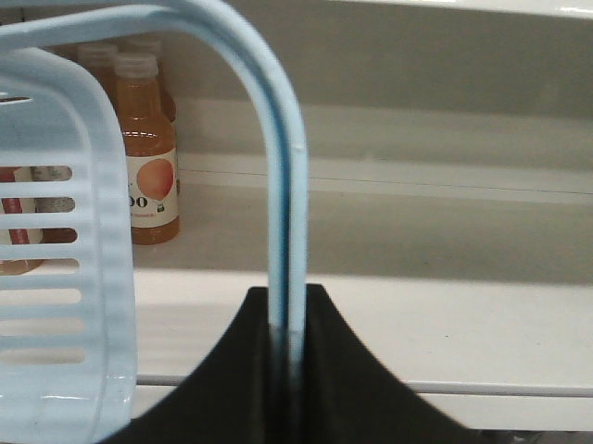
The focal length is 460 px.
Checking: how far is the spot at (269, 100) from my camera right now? 3.9 inches
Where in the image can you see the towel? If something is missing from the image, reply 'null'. null
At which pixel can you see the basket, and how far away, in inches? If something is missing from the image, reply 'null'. (64, 309), 9.2 inches
